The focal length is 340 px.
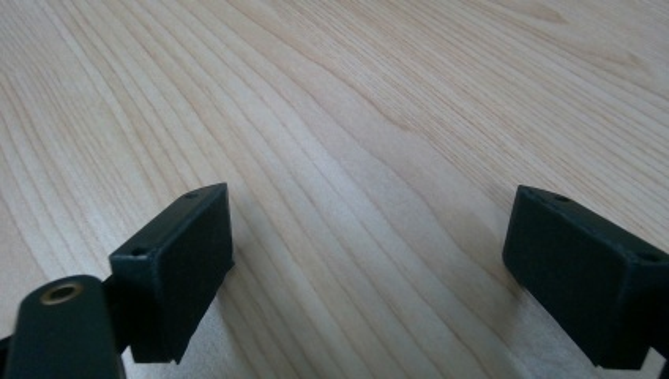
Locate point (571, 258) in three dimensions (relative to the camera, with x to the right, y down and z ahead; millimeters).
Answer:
(47, 14, 68)

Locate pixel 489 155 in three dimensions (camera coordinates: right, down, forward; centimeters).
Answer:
(5.3, -1.1, 11.7)

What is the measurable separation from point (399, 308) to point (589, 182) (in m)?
0.076

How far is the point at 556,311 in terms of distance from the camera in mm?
73

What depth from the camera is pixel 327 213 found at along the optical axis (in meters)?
0.107

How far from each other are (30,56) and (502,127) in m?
0.189

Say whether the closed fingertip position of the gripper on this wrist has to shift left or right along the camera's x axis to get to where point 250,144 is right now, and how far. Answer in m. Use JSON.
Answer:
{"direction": "left", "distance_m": 0.038}

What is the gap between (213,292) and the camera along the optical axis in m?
0.079

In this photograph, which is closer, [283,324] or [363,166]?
[283,324]

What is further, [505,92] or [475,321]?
[505,92]

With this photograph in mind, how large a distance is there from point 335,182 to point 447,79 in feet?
0.206

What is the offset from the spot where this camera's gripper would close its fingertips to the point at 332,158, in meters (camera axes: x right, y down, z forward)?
(-0.009, -0.017, 0.004)

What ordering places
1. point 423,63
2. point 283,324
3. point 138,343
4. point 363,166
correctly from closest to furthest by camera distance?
point 138,343 < point 283,324 < point 363,166 < point 423,63

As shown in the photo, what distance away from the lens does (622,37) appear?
14.3 cm

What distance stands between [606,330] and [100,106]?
16.2 centimetres

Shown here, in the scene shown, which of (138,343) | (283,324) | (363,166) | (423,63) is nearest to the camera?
(138,343)

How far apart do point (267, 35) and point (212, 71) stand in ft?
0.095

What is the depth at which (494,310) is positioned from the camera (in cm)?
9.4

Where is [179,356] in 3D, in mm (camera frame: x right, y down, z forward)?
(-30, 32, 66)

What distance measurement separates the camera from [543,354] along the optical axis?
8.8 centimetres

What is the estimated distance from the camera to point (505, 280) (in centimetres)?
9.7

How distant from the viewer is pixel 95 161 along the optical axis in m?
0.116

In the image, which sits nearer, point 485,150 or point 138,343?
point 138,343

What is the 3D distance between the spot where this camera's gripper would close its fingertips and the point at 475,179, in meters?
0.039

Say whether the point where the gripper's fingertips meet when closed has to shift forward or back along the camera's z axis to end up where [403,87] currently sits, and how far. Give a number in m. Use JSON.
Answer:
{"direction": "forward", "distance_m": 0.019}

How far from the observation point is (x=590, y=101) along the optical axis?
127 millimetres
